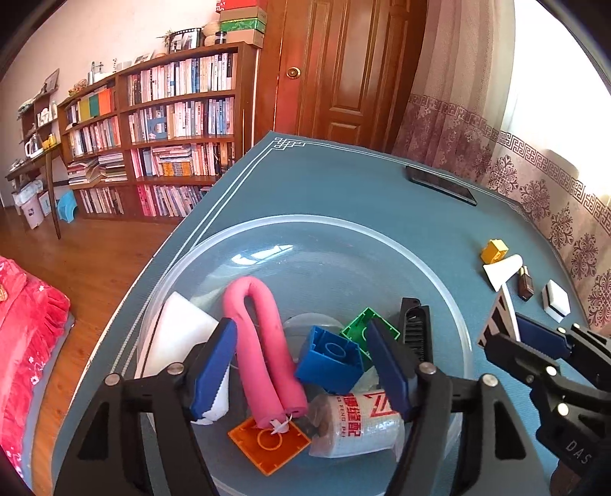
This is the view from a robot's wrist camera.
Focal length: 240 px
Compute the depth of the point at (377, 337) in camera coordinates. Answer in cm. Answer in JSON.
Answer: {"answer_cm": 9.7}
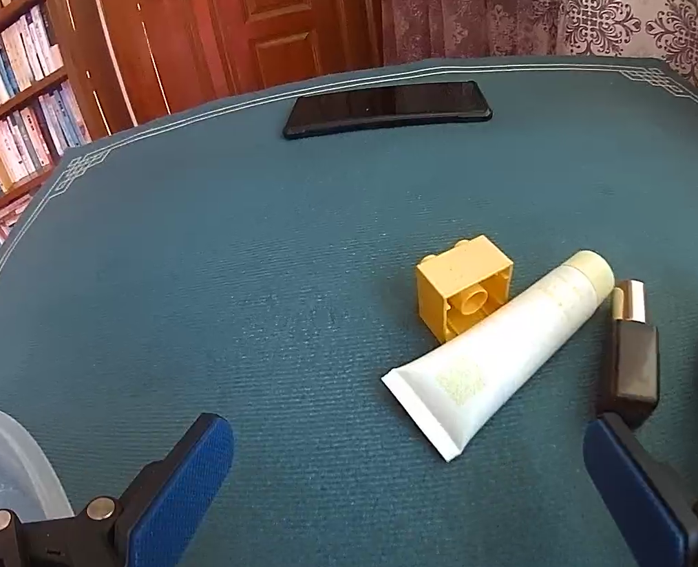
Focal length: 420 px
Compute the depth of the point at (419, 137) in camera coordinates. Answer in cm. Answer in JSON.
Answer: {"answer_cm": 28.9}
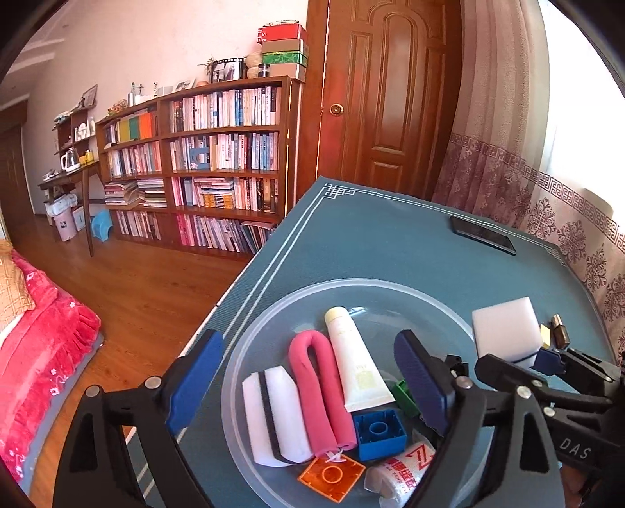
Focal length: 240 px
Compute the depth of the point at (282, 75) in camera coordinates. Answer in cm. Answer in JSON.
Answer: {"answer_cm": 87.0}
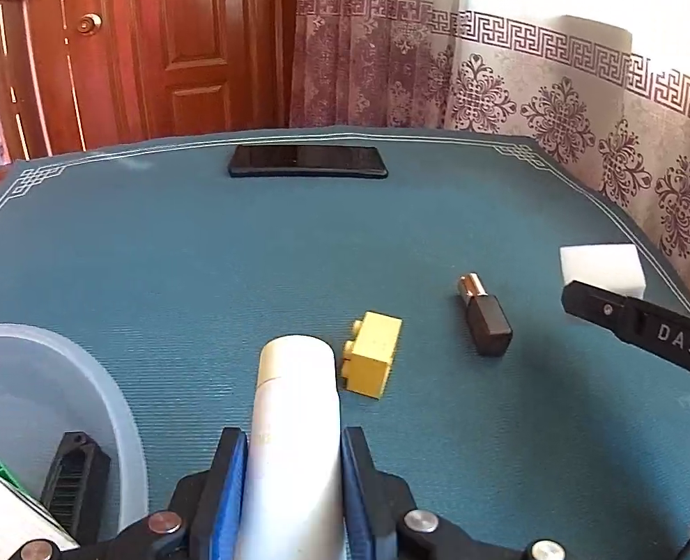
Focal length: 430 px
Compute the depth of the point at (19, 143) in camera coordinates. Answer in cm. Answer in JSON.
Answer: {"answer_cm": 89.1}
